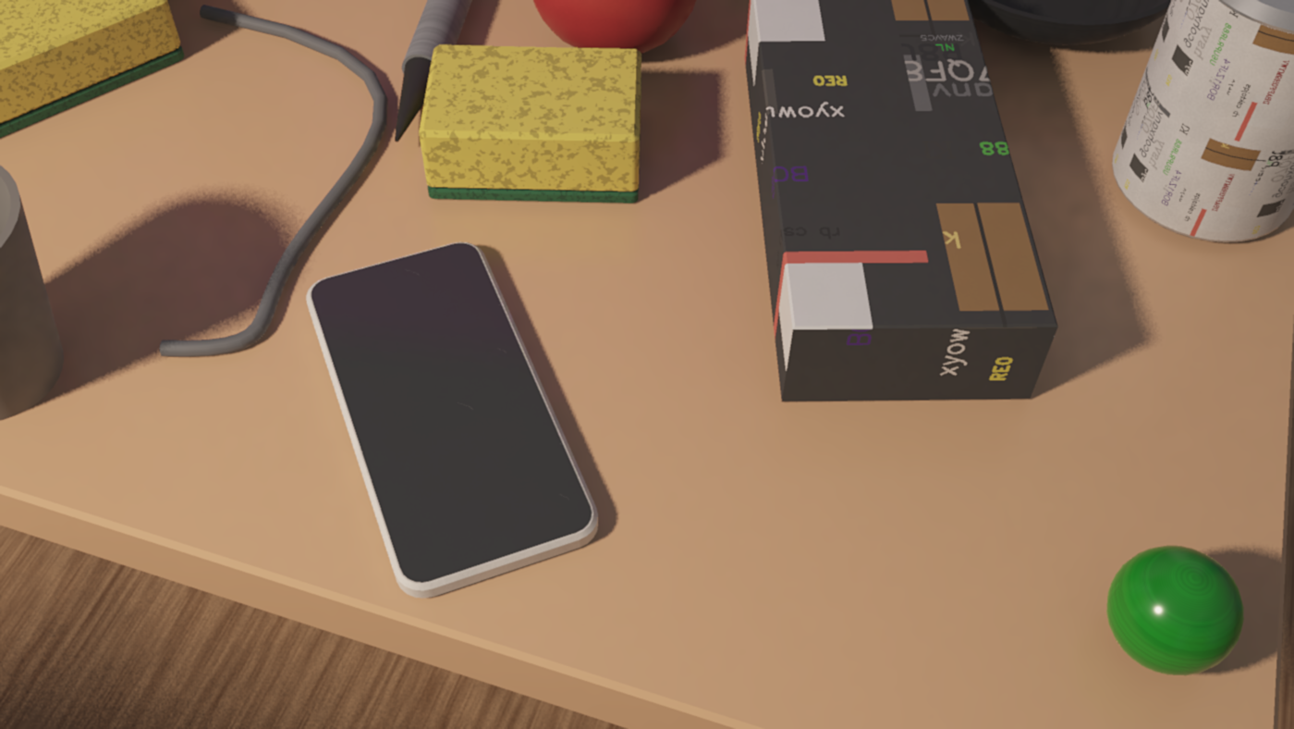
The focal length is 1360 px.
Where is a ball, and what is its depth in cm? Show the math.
Location: (1175, 610)
Opposite edges: (1175, 546), (1175, 674)
Size in the image = 674 − 546 = 128 px
Physical size ≈ 3.8 cm
Depth = focal length × physical size / size in the image = 1360 × 3.8 / 128 = 40.4 cm
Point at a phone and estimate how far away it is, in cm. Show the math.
Location: (448, 420)
Opposite edges: (353, 445), (541, 383)
Size in the image = √((541 − 353)² + (445 − 383)²) = 198 px
Physical size ≈ 6.9 cm
Depth = focal length × physical size / size in the image = 1360 × 6.9 / 198 = 47.4 cm
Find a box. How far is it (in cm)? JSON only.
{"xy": [890, 206], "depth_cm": 50.0}
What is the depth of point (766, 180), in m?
0.535
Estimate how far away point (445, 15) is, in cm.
60.5
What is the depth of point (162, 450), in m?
0.480
